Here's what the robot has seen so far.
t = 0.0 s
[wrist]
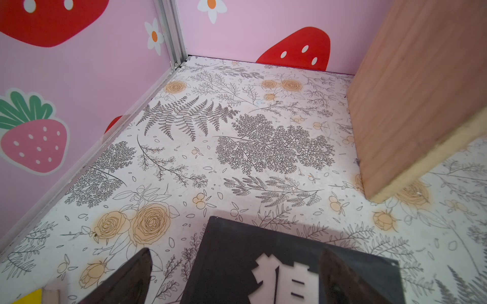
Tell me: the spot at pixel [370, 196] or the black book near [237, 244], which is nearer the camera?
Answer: black book near [237, 244]
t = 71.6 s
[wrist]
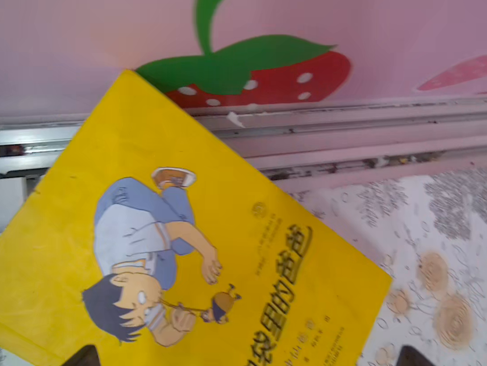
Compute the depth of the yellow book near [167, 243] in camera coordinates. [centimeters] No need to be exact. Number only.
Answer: 17
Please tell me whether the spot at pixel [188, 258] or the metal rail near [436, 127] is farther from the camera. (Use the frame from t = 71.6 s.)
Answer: metal rail near [436, 127]
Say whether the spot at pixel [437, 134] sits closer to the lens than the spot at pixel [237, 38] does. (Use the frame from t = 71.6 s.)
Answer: no
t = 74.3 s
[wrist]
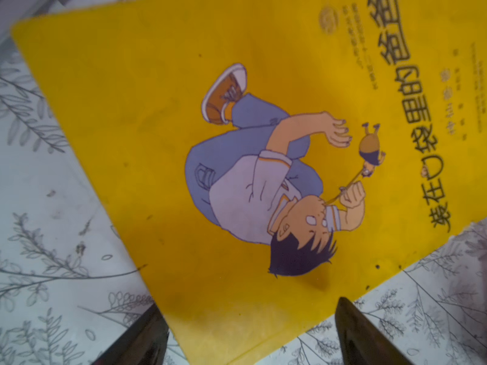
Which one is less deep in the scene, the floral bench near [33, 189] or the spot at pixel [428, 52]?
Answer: floral bench near [33, 189]
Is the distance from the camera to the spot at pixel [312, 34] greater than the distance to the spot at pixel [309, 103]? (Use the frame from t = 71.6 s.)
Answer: no
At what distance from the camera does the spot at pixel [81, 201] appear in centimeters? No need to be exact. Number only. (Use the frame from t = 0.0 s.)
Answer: 19
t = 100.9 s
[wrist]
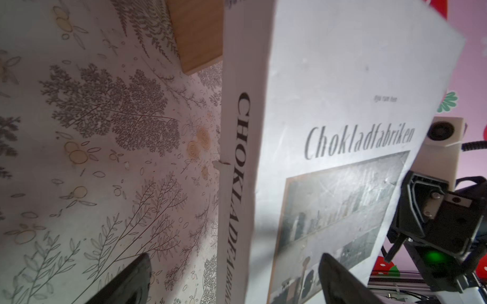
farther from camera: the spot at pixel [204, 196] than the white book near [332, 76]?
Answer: yes
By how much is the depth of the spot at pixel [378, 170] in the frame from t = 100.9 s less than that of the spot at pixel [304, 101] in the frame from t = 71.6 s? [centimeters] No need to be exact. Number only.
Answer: 11
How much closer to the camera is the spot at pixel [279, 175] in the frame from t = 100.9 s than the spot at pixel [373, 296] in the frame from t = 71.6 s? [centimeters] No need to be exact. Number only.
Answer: 12
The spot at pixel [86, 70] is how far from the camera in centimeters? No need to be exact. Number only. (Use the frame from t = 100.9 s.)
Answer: 14
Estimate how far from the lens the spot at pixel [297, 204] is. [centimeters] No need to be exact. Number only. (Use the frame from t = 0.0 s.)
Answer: 18
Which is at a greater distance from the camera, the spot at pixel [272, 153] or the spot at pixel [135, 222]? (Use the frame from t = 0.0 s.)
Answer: spot at pixel [272, 153]
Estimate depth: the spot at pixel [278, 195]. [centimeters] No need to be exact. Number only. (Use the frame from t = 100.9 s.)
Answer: 8
